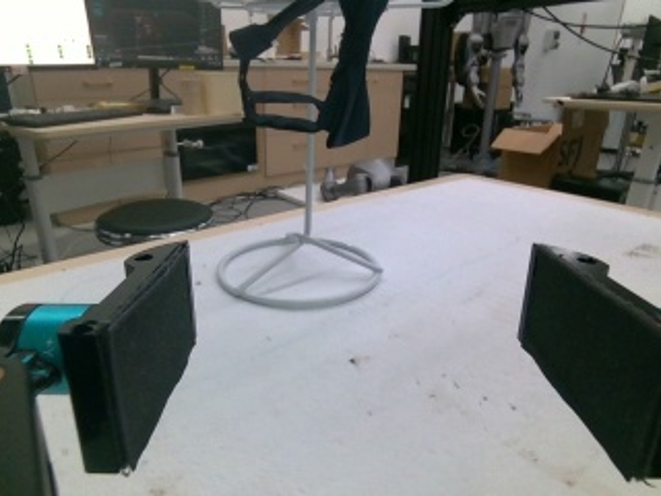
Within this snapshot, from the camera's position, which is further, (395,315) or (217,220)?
(217,220)

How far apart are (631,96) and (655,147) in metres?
0.24

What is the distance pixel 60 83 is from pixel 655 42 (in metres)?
3.79

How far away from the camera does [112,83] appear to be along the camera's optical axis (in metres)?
2.28

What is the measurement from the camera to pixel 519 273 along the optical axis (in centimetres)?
39.2

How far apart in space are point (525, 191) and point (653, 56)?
325.8 cm

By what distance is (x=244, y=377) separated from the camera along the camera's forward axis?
0.25m

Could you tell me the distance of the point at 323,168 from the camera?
3.37m

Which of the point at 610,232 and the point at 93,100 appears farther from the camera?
the point at 93,100

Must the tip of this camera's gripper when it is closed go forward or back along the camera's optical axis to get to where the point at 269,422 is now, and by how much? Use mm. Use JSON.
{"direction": "forward", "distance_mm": 106}

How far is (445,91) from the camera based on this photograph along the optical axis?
5.017 feet

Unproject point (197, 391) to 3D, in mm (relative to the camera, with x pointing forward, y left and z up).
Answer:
(239, 72, -78)

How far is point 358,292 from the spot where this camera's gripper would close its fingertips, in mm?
232

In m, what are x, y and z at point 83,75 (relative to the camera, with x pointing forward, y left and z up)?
(2.192, 1.238, 0.865)

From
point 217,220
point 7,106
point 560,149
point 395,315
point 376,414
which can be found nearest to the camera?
point 376,414

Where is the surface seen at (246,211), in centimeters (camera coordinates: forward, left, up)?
(271.1, 50.9, 21.9)

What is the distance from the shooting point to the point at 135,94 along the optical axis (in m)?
2.36

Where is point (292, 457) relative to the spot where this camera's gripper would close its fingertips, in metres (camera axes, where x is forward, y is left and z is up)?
(0.087, 0.023, -0.087)

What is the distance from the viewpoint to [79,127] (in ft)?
4.17

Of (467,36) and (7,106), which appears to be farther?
(467,36)

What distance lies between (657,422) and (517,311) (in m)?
0.28

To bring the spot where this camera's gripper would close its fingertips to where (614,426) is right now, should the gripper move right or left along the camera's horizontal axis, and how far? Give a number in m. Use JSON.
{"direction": "right", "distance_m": 0.040}

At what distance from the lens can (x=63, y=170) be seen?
1.68 m

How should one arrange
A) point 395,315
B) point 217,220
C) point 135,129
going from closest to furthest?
point 395,315, point 135,129, point 217,220

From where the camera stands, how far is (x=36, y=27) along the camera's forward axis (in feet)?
4.61

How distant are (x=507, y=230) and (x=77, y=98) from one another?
236.6 centimetres

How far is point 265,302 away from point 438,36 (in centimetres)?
138.1
